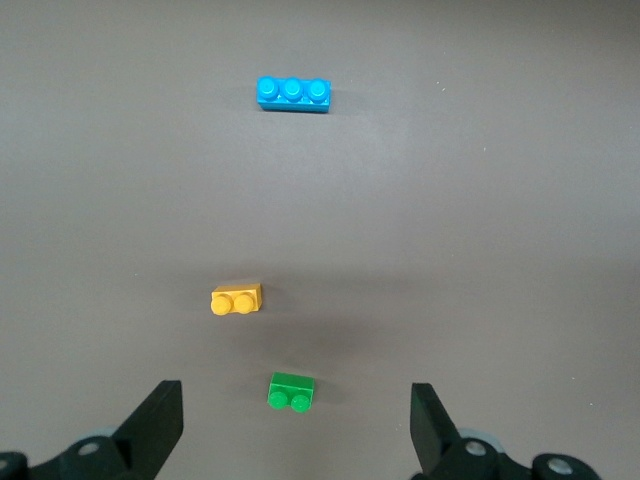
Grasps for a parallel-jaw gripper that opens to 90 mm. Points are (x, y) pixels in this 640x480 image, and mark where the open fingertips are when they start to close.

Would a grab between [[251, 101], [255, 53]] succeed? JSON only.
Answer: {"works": false, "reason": "slips"}

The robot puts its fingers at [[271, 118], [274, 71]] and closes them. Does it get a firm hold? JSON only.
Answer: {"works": true}

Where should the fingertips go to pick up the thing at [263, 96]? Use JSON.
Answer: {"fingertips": [[294, 115], [295, 75]]}

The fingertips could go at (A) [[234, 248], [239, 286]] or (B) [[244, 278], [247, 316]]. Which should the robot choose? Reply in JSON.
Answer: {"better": "B", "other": "finger_hits_object"}

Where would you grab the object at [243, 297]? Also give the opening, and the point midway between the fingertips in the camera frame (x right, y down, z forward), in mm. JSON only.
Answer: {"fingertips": [[233, 279], [240, 316]], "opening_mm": 54, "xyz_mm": [-122, 76, 551]}

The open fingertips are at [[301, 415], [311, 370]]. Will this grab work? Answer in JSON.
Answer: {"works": true}

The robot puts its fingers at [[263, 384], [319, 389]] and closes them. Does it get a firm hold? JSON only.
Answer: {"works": true}

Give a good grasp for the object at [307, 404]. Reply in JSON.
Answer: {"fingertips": [[285, 410], [296, 371]]}

